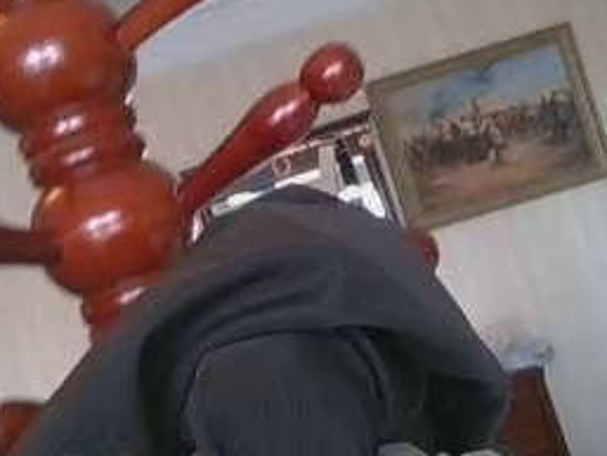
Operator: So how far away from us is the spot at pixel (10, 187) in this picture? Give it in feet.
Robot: 11.6 feet
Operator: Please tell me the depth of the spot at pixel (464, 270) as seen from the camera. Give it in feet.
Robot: 11.7 feet
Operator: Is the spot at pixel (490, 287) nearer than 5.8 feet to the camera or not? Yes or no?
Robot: no
